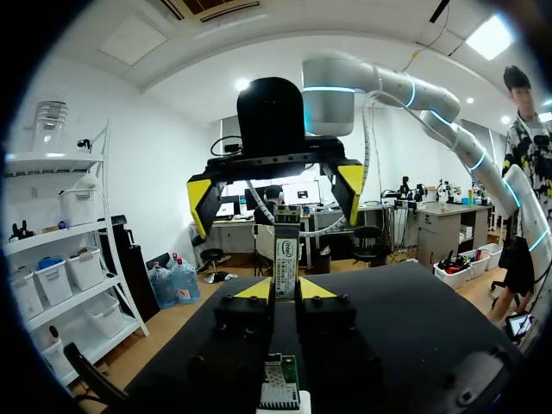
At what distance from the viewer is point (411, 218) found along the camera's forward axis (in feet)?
7.165

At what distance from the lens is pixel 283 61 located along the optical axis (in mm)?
1546

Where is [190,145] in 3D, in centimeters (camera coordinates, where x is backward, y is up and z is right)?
(-256.8, 108.1, -155.4)

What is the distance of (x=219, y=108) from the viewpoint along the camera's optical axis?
250.1 cm

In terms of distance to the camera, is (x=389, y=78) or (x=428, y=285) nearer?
(x=389, y=78)

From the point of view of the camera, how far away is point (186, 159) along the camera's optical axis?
2502mm

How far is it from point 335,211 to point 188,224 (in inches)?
84.30

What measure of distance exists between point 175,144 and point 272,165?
276.9cm

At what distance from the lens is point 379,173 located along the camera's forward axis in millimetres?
2633

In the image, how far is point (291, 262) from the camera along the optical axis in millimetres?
98

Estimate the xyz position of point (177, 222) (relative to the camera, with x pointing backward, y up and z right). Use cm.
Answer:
(-224.3, -15.9, -151.2)

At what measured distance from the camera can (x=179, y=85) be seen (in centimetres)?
156.5

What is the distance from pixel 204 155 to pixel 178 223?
1.412 metres

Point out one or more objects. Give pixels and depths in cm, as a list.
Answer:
- optical module [286, 251]: 9.8 cm

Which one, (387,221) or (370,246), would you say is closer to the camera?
(370,246)

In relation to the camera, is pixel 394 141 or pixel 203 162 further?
pixel 203 162

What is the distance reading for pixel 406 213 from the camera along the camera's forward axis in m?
2.281

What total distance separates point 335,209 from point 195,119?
9.124 ft
